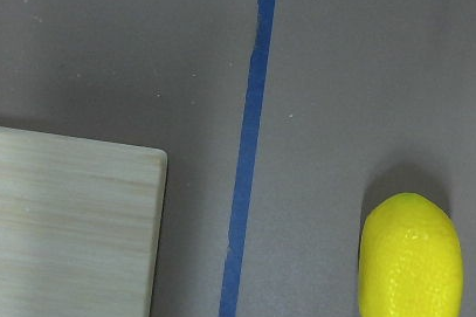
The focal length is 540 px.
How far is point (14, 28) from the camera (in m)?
0.313
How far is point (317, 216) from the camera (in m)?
0.317
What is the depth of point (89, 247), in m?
0.305
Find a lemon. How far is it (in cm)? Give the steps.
Position in the image: (412, 273)
Endpoints: (358, 275), (463, 275)
Size in the image = 463 - 358 = 105 px
Real size ≈ 5.4 cm
Depth = focal length · real size / size in the image = 540 · 5.4 / 105 = 27.8 cm
